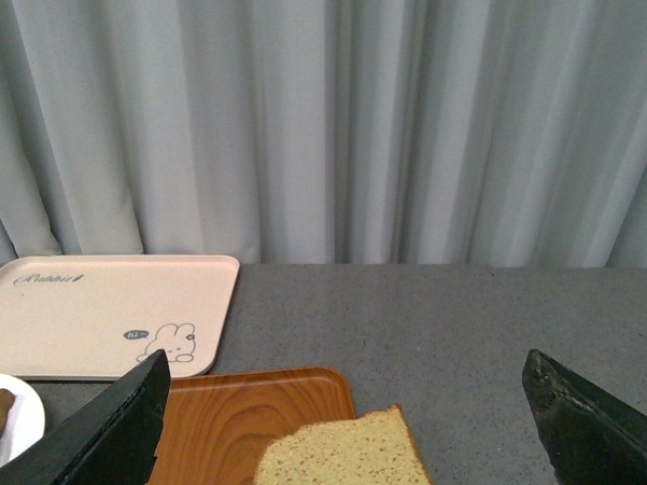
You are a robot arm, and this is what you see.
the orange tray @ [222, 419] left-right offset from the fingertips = left by 9 centimetres
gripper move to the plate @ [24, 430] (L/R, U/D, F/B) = left by 27 centimetres, then down by 27 centimetres, then forward by 19 centimetres
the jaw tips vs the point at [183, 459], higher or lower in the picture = higher
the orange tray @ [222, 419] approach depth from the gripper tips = 22 centimetres
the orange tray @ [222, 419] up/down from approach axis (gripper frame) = down by 28 centimetres
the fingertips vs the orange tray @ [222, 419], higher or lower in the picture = higher
